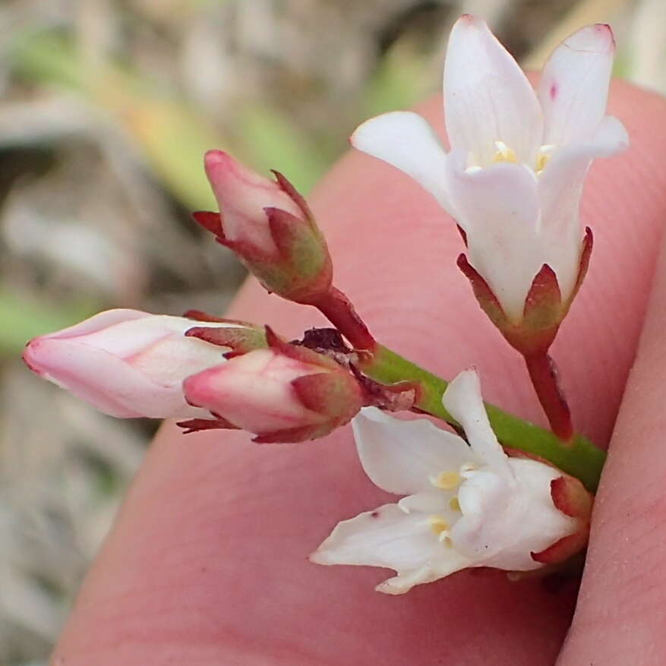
In this image, the depth of the flower bud at (127,362) is roughly 57 mm.
The white star-shaped flower at (510,152) measures 9 mm across.
Along the camera's viewing axis, the green stem at (500,420) is 63 mm out.
